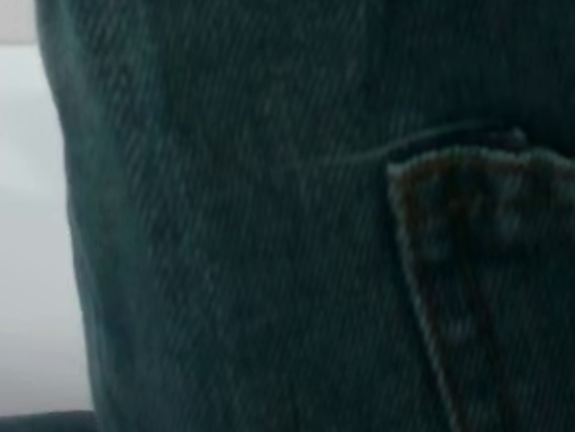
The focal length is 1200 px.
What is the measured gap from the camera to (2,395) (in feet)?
0.903

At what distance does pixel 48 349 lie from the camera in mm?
299

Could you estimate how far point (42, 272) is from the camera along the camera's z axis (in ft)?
1.089

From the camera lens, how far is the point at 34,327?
305mm

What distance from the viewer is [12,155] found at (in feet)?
1.288
